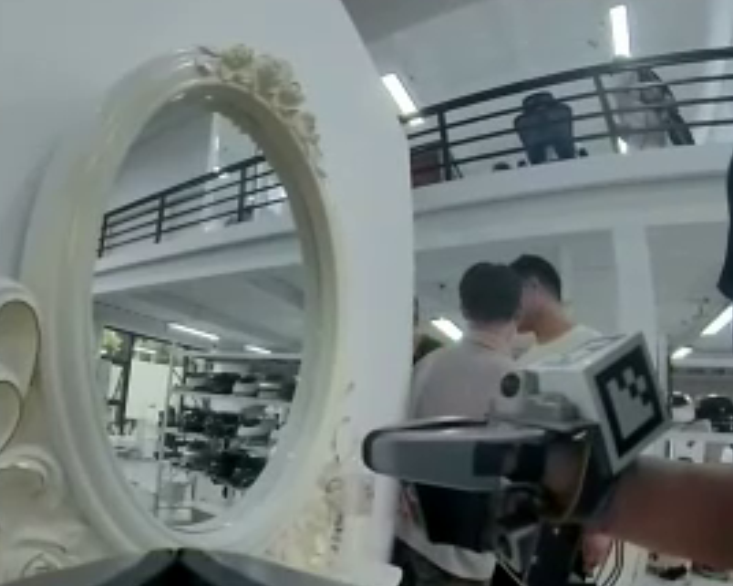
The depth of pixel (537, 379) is 0.300 m.
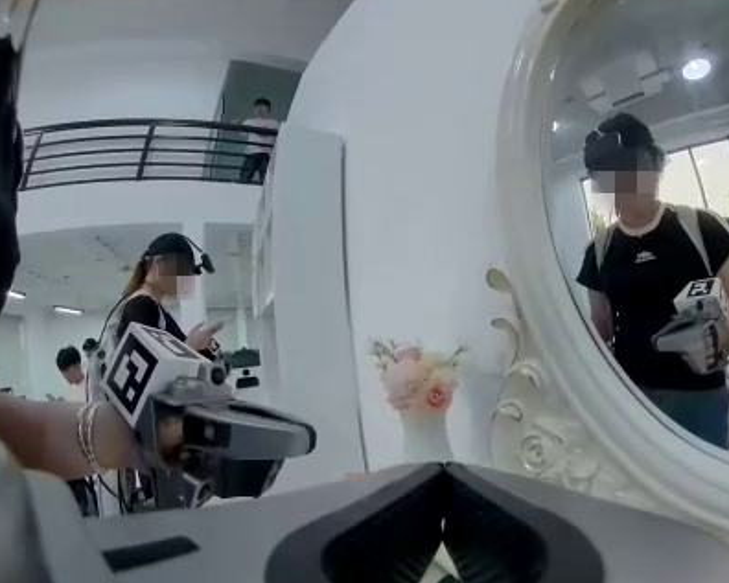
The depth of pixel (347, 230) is 1.053 m.
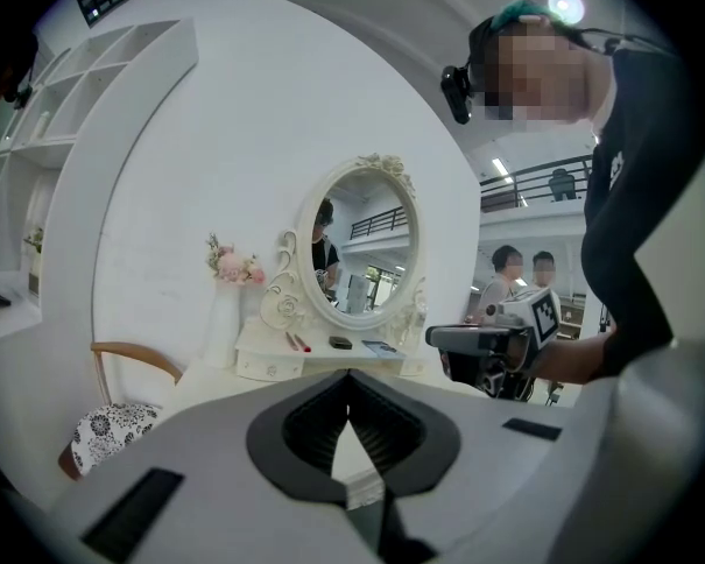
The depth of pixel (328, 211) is 0.602 m.
